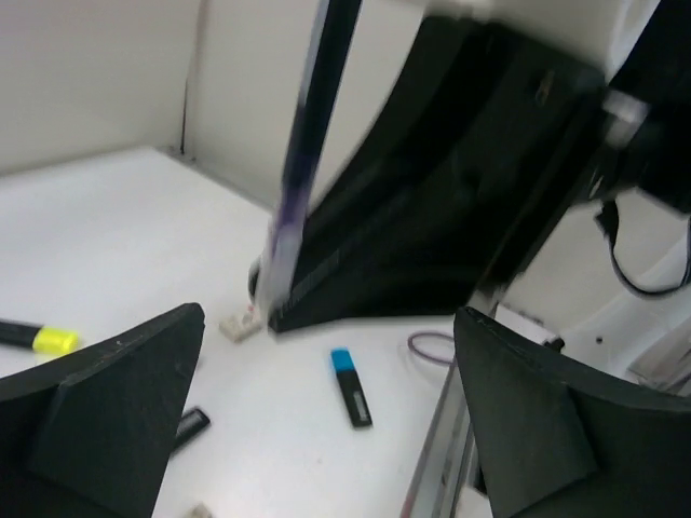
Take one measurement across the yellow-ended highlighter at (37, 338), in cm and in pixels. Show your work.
True size ≈ 2.6 cm
Edges: (36, 351), (40, 325)
Apparent size = sqrt((40 - 36)^2 + (351 - 325)^2) = 26 px
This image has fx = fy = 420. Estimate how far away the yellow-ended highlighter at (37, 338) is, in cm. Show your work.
Distance = focal length * true size / apparent size = 420 * 2.6 / 26 = 42.0 cm
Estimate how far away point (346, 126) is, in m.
0.78
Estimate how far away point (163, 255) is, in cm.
61.1
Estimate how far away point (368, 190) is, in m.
0.15
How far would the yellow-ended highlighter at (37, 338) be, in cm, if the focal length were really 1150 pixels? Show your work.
Distance = focal length * true size / apparent size = 1150 * 2.6 / 26 = 115.0 cm
